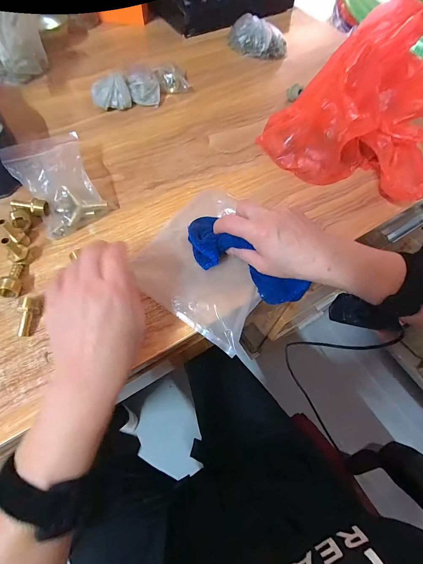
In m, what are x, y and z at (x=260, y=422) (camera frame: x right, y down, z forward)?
(0.084, 0.239, 0.477)

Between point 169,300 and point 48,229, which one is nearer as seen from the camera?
point 169,300

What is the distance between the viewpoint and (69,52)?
55.7cm

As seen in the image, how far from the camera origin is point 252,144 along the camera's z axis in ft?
1.434

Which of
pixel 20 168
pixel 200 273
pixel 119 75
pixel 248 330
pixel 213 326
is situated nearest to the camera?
pixel 213 326

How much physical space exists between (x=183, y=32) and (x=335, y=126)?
0.491 metres

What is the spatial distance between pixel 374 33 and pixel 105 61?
1.672 feet

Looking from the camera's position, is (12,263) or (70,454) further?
(12,263)

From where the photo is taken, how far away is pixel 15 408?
0.257m

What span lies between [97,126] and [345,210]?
401 mm

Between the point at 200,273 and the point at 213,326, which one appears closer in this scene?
the point at 213,326

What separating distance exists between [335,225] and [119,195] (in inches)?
11.43

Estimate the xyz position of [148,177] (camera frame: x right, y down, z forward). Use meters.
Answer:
(-0.089, -0.149, 0.398)

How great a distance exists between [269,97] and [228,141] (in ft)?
0.472

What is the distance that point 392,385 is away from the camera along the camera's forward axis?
1000 mm

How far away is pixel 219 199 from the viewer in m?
0.359

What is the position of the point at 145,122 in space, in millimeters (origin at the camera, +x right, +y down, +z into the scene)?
(-107, -260, 455)

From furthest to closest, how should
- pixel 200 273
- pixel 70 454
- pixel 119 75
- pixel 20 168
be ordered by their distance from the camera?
pixel 119 75 > pixel 20 168 > pixel 200 273 > pixel 70 454

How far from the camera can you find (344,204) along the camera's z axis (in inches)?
15.26

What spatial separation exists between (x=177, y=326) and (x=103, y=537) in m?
0.351

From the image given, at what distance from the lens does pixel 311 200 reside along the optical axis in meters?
0.385

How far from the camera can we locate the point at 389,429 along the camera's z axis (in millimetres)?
945

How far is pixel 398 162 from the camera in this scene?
0.399 m
